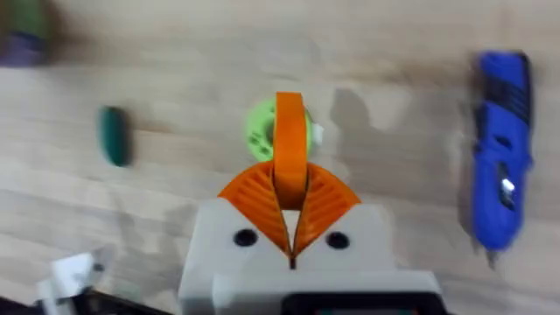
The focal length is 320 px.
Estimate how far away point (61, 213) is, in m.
0.56
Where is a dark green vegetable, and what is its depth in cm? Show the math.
Position in the image: (115, 139)
Edge pixels: (113, 107), (117, 165)
Apparent size = √((117 − 113)² + (165 − 107)²) = 58 px
Actual size ≈ 8.8 cm
Distance from the camera = focal length × actual size / apparent size = 320 × 8.8 / 58 = 48.6 cm
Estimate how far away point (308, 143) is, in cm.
41.3
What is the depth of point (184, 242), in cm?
49.6
